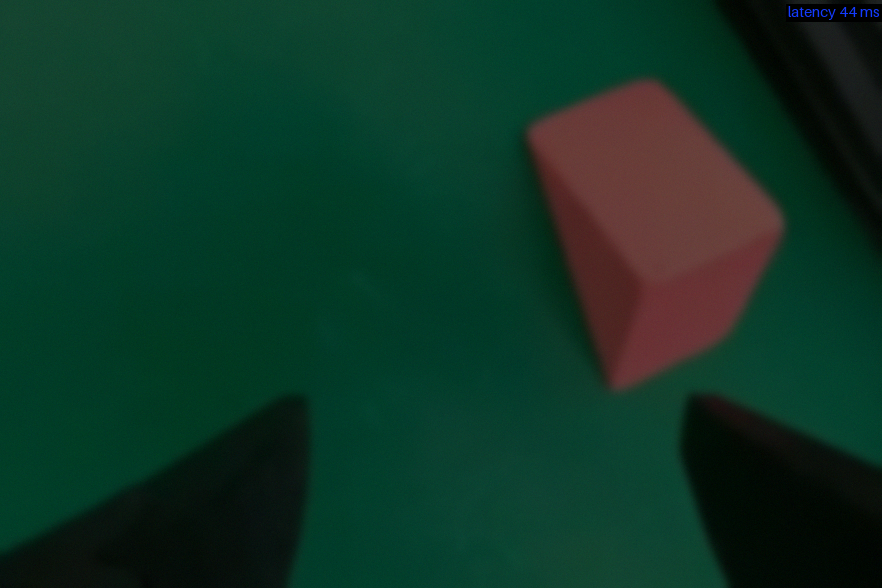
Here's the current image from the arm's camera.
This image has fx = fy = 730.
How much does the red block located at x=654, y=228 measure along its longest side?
2.1 inches
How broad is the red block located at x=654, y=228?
1.4 inches
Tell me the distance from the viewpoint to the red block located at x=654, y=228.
5.0 inches
